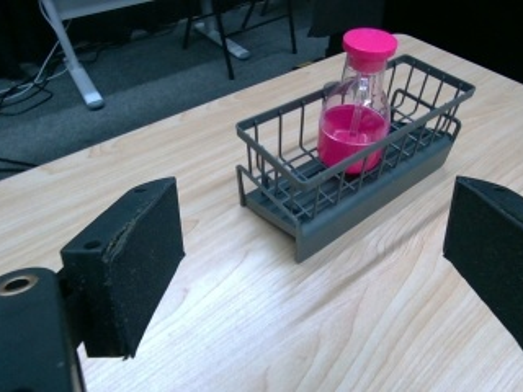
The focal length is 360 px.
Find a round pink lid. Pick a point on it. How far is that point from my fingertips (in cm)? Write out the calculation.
Where the fingertips would meet: at (317, 202), depth: about 11.2 cm
Round pink lid: at (368, 43), depth: about 27.2 cm
Forward = object depth - fingertip depth = 27.2 - 11.2 = 16.0 cm
Right of the fingertips: about 5.3 cm
Down from the fingertips: about -12.0 cm
Distance = sqrt(forward^2 + right^2 + down^2) = sqrt(16.0^2 + 5.3^2 + (-12.0)^2) = 20.7 cm
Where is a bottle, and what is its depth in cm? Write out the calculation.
Location: (353, 118)
Edges: (326, 95), (387, 100)
Size in pixels = sqrt((387 - 326)^2 + (100 - 95)^2) = 61 px
Real size: about 5.2 cm
Depth = focal length * real size / size in pixels = 360 * 5.2 / 61 = 30.7 cm
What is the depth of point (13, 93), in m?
1.691
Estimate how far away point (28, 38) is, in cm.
177.5
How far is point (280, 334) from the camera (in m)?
0.283
